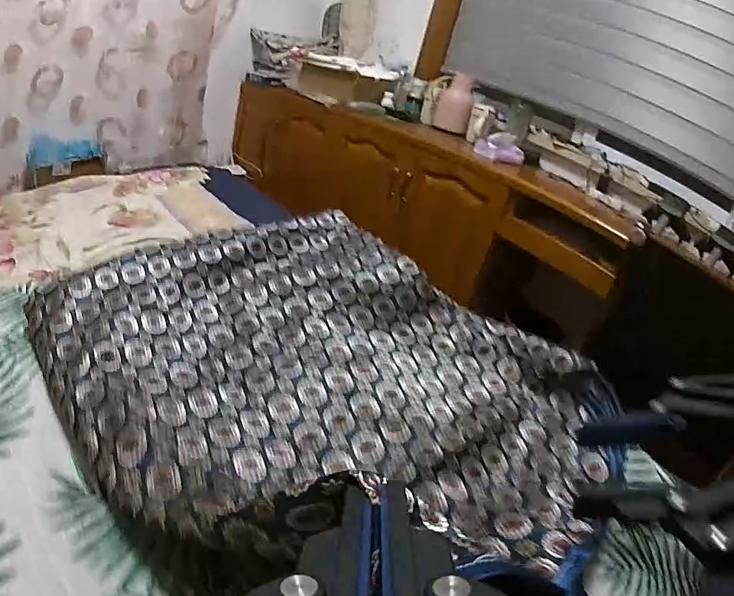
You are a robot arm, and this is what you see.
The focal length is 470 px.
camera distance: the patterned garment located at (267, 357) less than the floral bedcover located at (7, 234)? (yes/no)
Yes

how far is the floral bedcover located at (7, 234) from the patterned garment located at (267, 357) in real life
Measured point to point, the patterned garment located at (267, 357) and the floral bedcover located at (7, 234) are 102.4 centimeters apart.

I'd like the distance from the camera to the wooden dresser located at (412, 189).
The camera is separated from the wooden dresser located at (412, 189) by 156.0 centimeters.

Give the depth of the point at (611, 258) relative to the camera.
Measured from the camera, the point at (611, 258) is 121.5 centimeters away.

